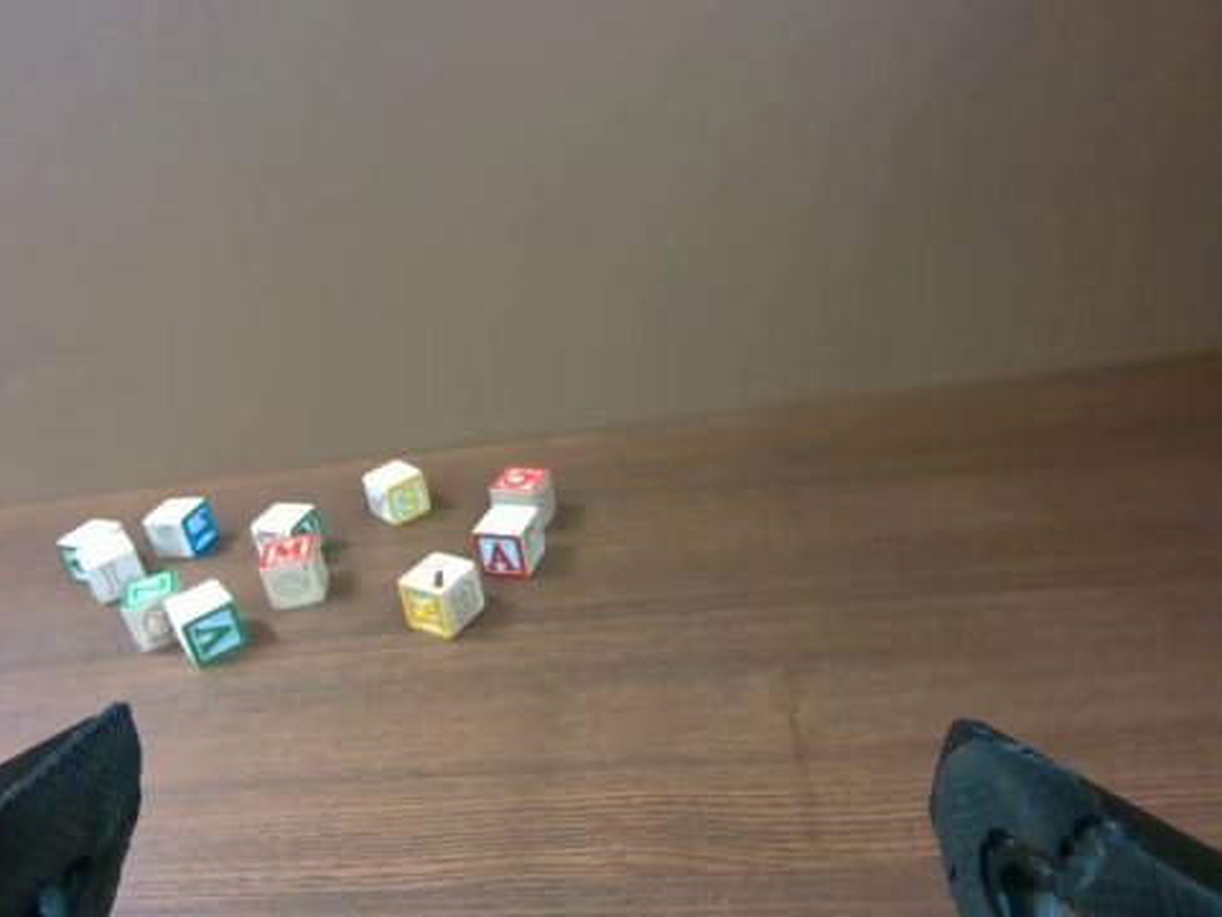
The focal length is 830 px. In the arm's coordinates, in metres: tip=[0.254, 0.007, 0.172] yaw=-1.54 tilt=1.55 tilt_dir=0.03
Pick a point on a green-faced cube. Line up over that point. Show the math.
Green-faced cube: at (204, 620)
Going straight down, the gripper lands: below the picture
Error right in the picture: about -0.203 m
Error up in the picture: about 0.282 m
Picture right, in the arm's axes = (cos(yaw), sin(yaw)) = (cos(-1.54), sin(-1.54)) = (0.031, -1.000)
Picture up, in the arm's axes = (-sin(yaw), cos(yaw)) = (1.000, 0.031)
Move = error right * picture right + error up * picture up = -0.203 * (0.031, -1.000) + 0.282 * (1.000, 0.031) = (0.276, 0.212) m
New position = tip + move = (0.254, 0.007) + (0.276, 0.212) = (0.530, 0.219) m
Length of the move = sqrt(0.276^2 + 0.212^2) = 0.348 m
Already lined up (within 0.02 m)? 0.348 >= 0.02, so no
